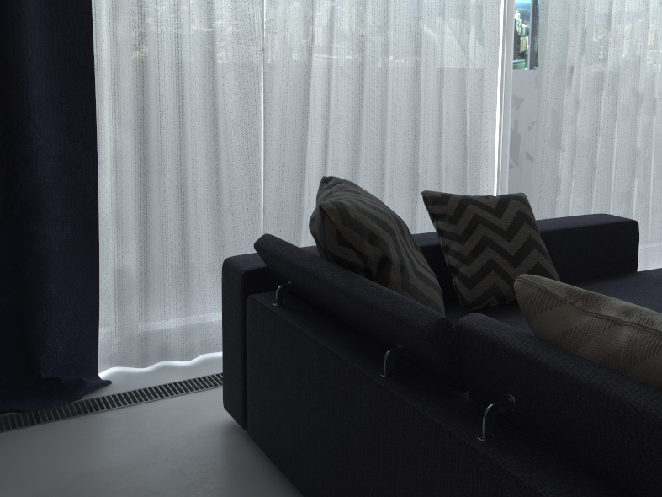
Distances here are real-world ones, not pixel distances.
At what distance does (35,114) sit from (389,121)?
136 centimetres

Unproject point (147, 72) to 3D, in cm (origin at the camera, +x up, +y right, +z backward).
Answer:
(58, -60, -243)

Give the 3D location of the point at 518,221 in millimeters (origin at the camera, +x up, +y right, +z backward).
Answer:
(88, 610, -2395)

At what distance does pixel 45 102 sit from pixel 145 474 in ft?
3.70

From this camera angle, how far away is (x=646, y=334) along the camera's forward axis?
1059mm

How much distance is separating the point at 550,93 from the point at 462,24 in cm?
60

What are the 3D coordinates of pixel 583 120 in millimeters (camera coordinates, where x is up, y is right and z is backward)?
(605, 1197, -3433)

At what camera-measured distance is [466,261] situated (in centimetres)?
226

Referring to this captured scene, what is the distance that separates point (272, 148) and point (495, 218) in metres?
0.88

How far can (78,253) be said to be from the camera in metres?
2.45

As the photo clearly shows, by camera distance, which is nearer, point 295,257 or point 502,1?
point 295,257

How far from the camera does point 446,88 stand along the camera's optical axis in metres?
3.09

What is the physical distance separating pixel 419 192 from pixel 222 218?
2.83ft

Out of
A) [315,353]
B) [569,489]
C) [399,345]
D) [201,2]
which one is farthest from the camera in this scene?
[201,2]

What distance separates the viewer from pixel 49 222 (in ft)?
7.71

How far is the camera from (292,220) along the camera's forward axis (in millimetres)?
2822

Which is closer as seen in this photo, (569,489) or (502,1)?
(569,489)

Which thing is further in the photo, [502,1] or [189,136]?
[502,1]

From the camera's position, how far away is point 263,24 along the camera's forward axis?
2614 mm

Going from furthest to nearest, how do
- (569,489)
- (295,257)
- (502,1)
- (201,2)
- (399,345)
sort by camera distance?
(502,1) → (201,2) → (295,257) → (399,345) → (569,489)

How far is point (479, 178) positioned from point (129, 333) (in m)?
1.59

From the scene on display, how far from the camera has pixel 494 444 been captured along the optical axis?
1233 millimetres

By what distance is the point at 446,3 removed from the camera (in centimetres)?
300
